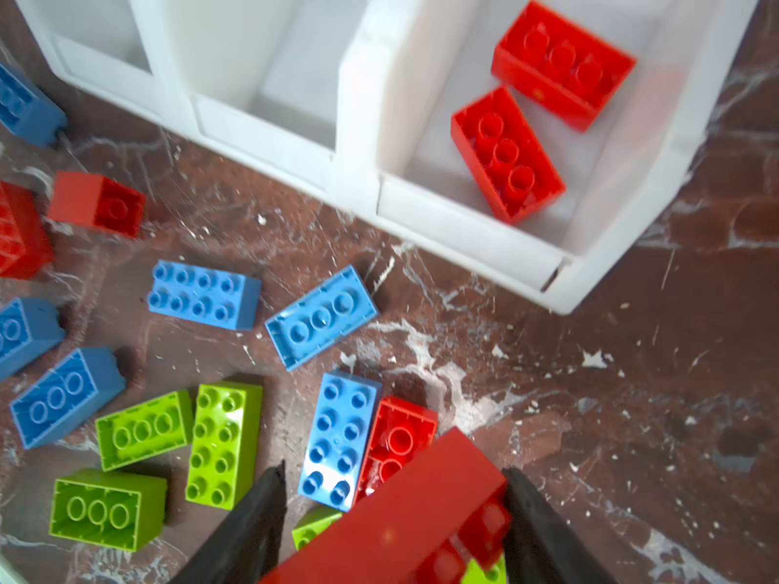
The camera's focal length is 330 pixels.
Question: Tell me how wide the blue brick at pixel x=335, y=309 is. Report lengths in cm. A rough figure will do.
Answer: 3

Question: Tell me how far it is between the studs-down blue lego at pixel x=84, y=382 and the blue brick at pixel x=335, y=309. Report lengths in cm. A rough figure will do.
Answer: 17

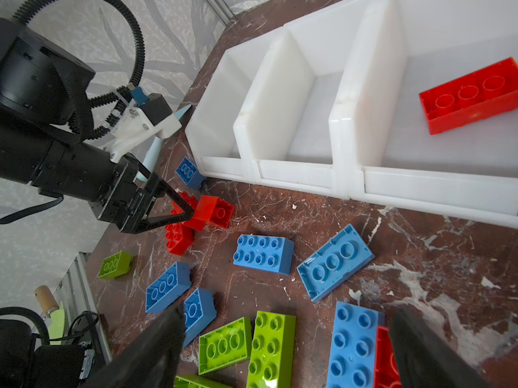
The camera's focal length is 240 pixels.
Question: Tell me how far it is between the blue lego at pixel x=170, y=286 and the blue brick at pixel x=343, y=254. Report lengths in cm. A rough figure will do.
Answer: 23

